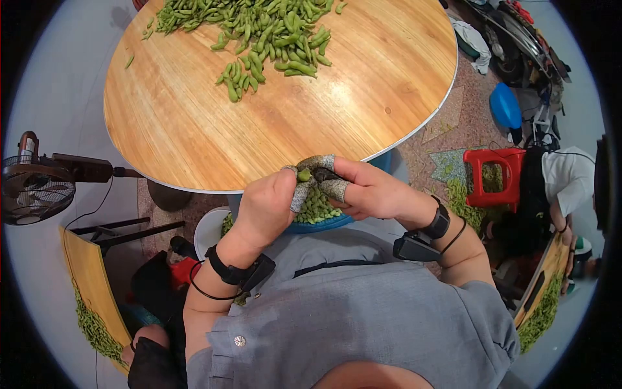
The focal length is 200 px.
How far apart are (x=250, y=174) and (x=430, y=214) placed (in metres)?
0.274

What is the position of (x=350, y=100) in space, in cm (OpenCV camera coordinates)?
(7.3, -14.8, 31.6)

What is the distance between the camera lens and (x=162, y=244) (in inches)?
42.76

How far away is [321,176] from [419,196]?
129 mm

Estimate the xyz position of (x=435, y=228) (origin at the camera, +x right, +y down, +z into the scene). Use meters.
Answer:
(0.170, 0.056, 0.221)

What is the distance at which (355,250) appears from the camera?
0.316 m

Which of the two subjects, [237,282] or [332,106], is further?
[332,106]

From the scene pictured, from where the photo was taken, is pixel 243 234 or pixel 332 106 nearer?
pixel 243 234

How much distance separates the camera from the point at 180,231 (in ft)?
3.541

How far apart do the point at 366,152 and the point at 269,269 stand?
9.85 inches

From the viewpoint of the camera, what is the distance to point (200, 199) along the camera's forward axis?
1078mm

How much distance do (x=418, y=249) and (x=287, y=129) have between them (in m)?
0.269

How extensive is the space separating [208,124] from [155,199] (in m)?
1.176

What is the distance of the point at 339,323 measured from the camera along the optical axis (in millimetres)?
172

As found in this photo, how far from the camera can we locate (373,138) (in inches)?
12.37

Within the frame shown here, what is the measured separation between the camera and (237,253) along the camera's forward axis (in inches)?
9.45

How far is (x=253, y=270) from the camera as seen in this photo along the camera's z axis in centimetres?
28.4

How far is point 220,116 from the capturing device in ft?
1.029

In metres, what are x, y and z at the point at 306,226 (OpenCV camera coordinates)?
(-0.003, 0.097, 0.470)

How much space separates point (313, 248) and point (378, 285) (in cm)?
15.7
